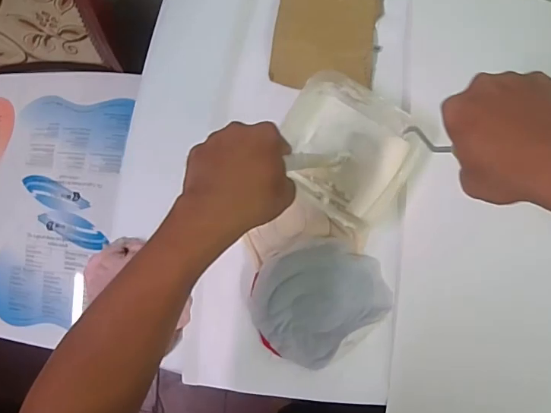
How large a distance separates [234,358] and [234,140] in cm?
29.7

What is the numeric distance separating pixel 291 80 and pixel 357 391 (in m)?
0.41

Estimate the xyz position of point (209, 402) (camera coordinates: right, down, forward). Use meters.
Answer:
(-0.189, 0.535, 1.195)

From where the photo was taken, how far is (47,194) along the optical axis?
794 millimetres

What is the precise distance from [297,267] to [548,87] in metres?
0.36

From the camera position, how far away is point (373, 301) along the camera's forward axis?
551 millimetres

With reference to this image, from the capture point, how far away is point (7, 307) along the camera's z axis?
30.16 inches

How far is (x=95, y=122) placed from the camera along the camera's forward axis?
32.39 inches

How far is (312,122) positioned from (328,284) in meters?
0.21

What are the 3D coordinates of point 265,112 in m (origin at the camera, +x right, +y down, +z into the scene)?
(-0.014, -0.124, 0.610)

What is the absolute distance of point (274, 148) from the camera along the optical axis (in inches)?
14.55

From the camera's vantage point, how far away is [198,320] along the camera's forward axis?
562mm

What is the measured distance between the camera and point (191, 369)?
552 millimetres

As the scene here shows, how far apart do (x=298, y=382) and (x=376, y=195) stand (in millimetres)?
246

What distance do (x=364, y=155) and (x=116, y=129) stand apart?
0.48m

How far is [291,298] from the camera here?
1.803 feet

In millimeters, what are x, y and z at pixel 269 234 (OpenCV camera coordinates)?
(-8, 34, 569)

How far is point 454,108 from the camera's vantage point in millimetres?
282
